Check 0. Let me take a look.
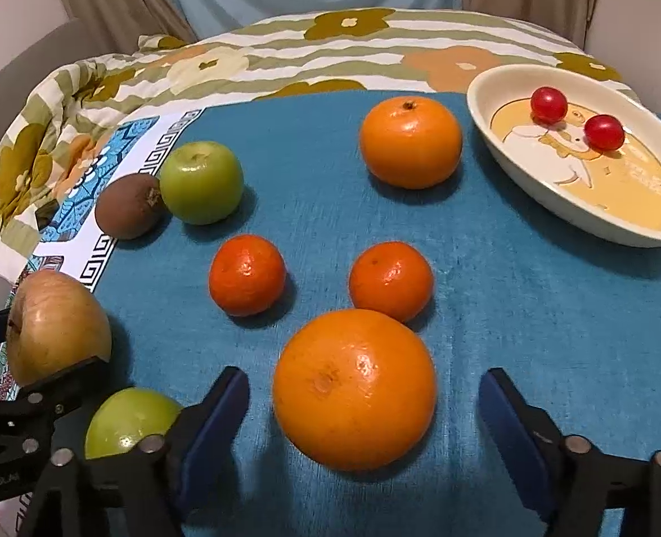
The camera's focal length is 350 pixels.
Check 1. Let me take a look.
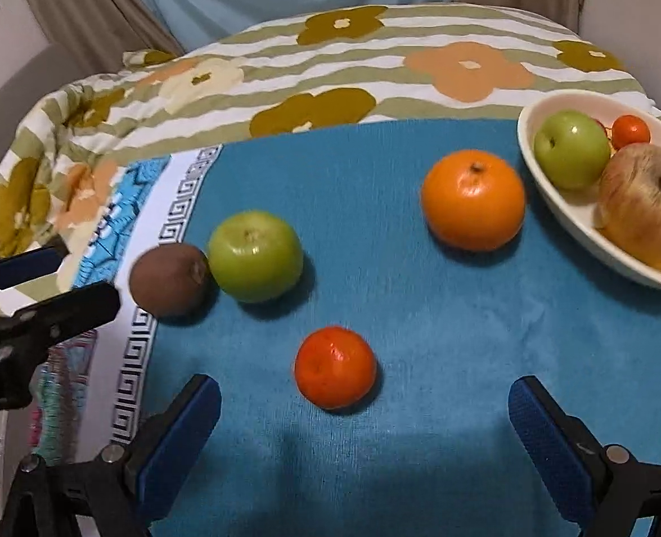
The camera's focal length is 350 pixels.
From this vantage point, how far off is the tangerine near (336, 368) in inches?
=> 5.7 inches
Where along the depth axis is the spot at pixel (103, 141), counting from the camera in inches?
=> 31.0 inches
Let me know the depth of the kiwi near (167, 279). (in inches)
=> 7.5 inches
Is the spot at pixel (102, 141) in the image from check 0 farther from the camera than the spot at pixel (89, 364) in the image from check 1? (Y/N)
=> Y
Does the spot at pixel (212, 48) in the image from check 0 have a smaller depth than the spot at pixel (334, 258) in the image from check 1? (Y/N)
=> N
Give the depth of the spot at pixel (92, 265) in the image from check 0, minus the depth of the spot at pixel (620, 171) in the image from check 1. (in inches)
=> 3.2 inches
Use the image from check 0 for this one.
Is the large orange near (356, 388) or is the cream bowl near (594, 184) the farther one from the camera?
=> the cream bowl
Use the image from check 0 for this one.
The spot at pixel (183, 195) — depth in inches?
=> 7.0 inches
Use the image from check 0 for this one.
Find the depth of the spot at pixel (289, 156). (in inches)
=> 9.4 inches
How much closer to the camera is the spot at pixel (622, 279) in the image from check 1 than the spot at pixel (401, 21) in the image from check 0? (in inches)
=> 26.3 inches
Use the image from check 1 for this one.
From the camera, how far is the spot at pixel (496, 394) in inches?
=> 5.8 inches
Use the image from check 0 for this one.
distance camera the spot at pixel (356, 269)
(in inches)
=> 5.7 inches
